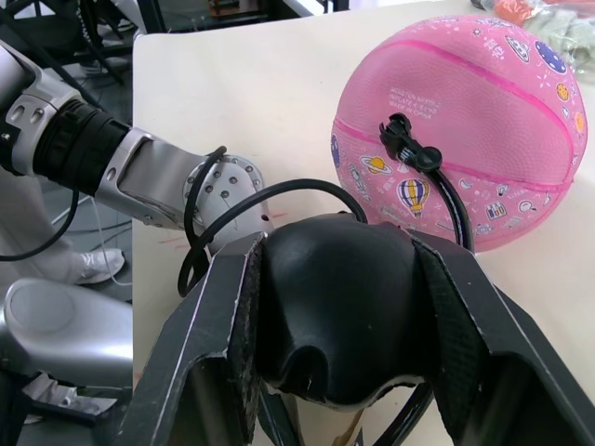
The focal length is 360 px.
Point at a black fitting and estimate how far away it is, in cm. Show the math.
Position in the image: (403, 149)
Edges: (386, 125), (431, 171)
Apparent size = sqrt((431 - 386)^2 + (171 - 125)^2) = 64 px
Actual size: about 3.9 cm
Distance from the camera = focal length * actual size / apparent size = 360 * 3.9 / 64 = 21.9 cm
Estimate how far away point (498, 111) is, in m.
0.209
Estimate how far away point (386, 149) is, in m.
0.234
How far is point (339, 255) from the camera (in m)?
0.075
